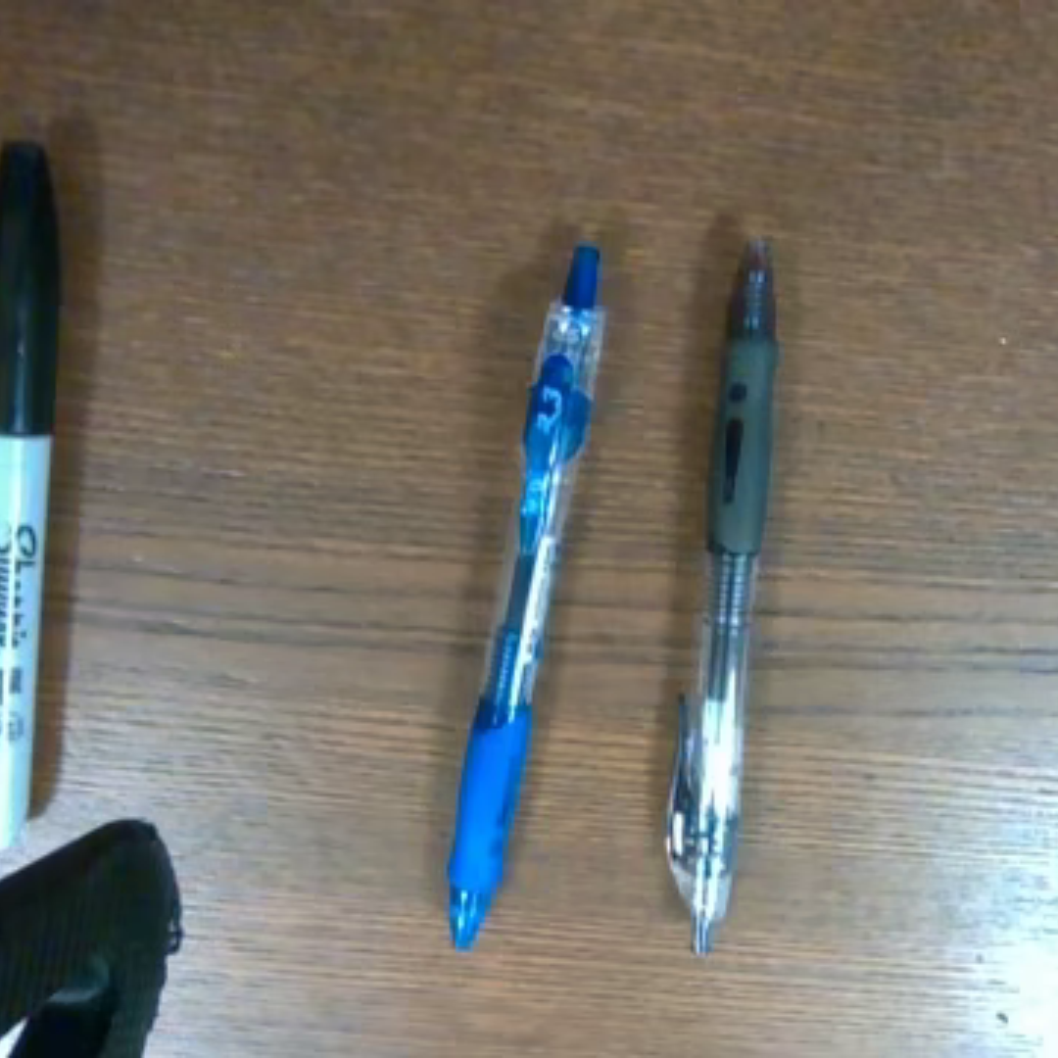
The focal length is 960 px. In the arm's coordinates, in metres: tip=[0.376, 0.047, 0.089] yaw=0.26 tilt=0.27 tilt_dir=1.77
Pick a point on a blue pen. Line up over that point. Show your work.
Blue pen: pixel (574, 321)
Where the gripper would land: (633, 606)
Error right in the image: about -0.011 m
Error up in the image: about 0.056 m
Image right, in the arm's axes = (cos(yaw), sin(yaw)) = (cos(0.26), sin(0.26)) = (0.966, 0.257)
Image up, in the arm's axes = (-sin(yaw), cos(yaw)) = (-0.257, 0.966)
Move = error right * image right + error up * image up = -0.011 * (0.966, 0.257) + 0.056 * (-0.257, 0.966) = (-0.025, 0.051) m
Target = tip + move = (0.376, 0.047) + (-0.025, 0.051) = (0.351, 0.098) m
Distance to move = sqrt((-0.025)^2 + 0.051^2) = 0.057 m
Lined up already (within 0.02 m)? 0.057 >= 0.02, so no
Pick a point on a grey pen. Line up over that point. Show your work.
Grey pen: pixel (706, 777)
Where the gripper would land: (633, 606)
Error right in the image: about 0.015 m
Error up in the image: about -0.033 m
Image right, in the arm's axes = (cos(yaw), sin(yaw)) = (cos(0.26), sin(0.26)) = (0.966, 0.257)
Image up, in the arm's axes = (-sin(yaw), cos(yaw)) = (-0.257, 0.966)
Move = error right * image right + error up * image up = 0.015 * (0.966, 0.257) + (-0.033) * (-0.257, 0.966) = (0.023, -0.028) m
Target = tip + move = (0.376, 0.047) + (0.023, -0.028) = (0.399, 0.019) m
Distance to move = sqrt(0.023^2 + (-0.028)^2) = 0.036 m
Lined up already (within 0.02 m)? 0.036 >= 0.02, so no
